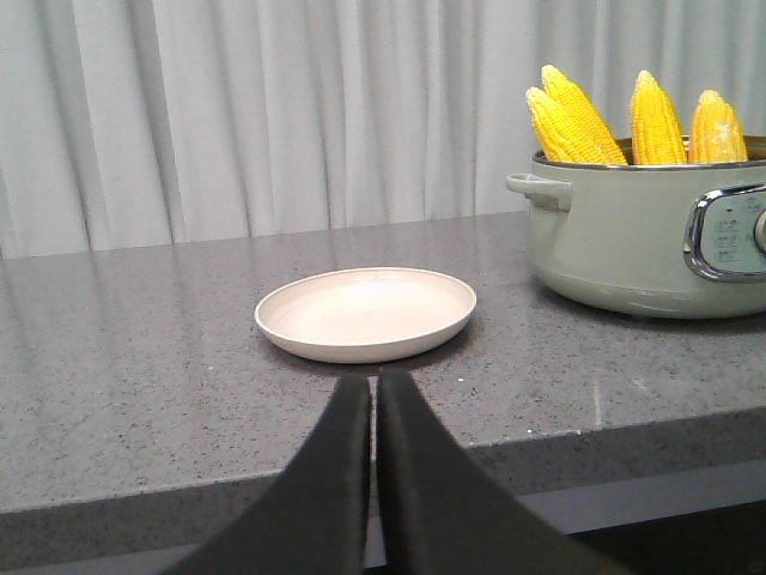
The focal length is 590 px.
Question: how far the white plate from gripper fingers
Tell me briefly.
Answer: 43.2cm from the fingertips.

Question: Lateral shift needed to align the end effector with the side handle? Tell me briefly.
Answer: For the side handle: 15.9cm to the right.

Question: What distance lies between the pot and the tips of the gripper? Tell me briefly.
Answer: 41.2cm from the fingertips.

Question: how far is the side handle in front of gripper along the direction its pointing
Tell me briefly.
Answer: Looks like 38.7cm.

